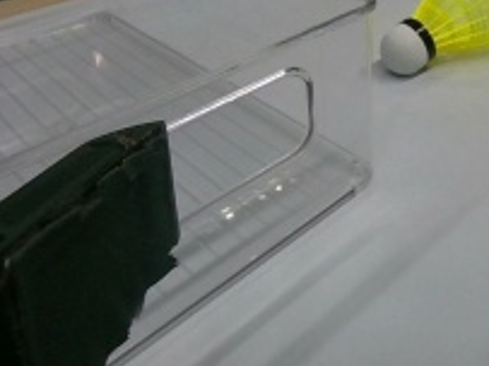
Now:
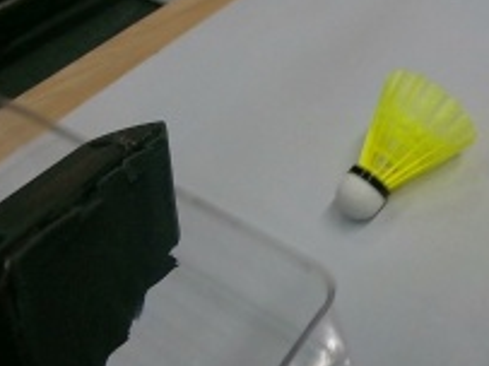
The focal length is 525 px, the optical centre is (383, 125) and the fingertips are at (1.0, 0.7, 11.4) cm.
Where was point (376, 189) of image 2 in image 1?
[424, 43]
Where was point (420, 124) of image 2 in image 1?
out of view
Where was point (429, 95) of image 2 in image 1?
out of view
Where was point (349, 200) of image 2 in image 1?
[394, 48]
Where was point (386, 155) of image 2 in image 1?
[438, 12]
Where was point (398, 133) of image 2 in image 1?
out of view
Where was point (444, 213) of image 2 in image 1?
[487, 84]
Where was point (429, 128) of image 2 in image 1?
out of view
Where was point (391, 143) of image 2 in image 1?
[445, 0]
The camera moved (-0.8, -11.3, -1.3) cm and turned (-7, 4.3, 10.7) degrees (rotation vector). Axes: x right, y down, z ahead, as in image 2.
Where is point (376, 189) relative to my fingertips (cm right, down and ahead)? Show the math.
Match in image 1: (424, 43)
Lens distortion: small
With the camera's turn undone = (424, 43) rotated by (7, -4.3, -10.7) degrees = (363, -26)
Shift in y = -26 - 189 = -215 px
Pixels from centre = -26 - 125 = -151 px
Depth = (focal length * move down - pixels from centre * move ahead) / shift = (525 * (-11.3) - (-151) * (-1.3)) / (-215) = (-5932.5 - 196.3) / (-215) = -6128.8 / (-215) = 28.5 cm
Right of the camera = (x - centre x) * depth / focal length = (376 - 383) * 28.5 / 525 = -0.4 cm
Down from the camera = (y - centre y) * depth / focal length = (189 - 125) * 28.5 / 525 = 3.5 cm
Offset = (right, down, depth) - fingertips = (-0.4, 3.5, 28.5) - (1.0, 0.7, 11.4) = (-1.4, 2.8, 17.1) cm
Is that point where the fingertips would close? no
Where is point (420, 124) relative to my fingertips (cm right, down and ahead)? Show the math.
Match in image 1: out of view, so can't triangulate
Depth by eye: about 28.4 cm
Right of the camera = (x - centre x) * depth / focal length = (420 - 383) * 28.4 / 525 = 2.0 cm
Down from the camera = (y - centre y) * depth / focal length = (124 - 125) * 28.4 / 525 = -0.1 cm
Offset = (right, down, depth) - fingertips = (2.0, -0.1, 28.4) - (1.0, 0.7, 11.4) = (1.0, -0.8, 17.0) cm
Is that point where the fingertips would close? no
